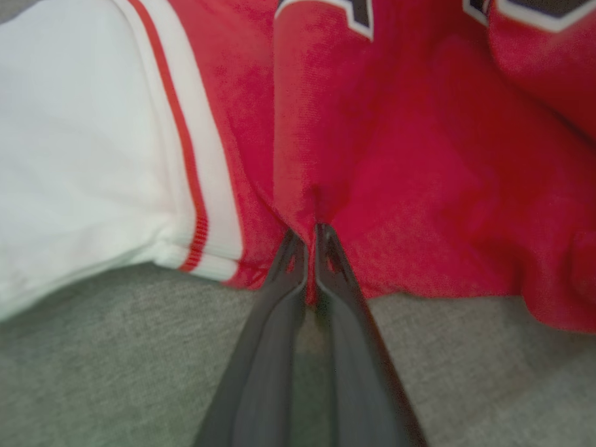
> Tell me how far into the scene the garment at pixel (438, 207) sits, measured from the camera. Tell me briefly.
10.7 cm from the camera.
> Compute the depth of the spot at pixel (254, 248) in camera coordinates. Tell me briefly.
The camera is 9.2 cm from the spot at pixel (254, 248).
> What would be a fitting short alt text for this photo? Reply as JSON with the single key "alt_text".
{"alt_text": "Gripper jaws pinching the edge of a red and white fabric item on a grey surface"}
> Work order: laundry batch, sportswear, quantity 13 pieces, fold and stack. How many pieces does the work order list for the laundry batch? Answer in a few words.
13 pieces
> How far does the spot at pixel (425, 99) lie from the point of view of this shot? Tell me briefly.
About 11.9 cm.
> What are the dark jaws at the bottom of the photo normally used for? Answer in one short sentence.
They are used to grip and hold objects.
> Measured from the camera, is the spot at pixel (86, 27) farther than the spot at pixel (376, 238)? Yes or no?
Yes.
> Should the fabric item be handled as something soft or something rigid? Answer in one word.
Soft
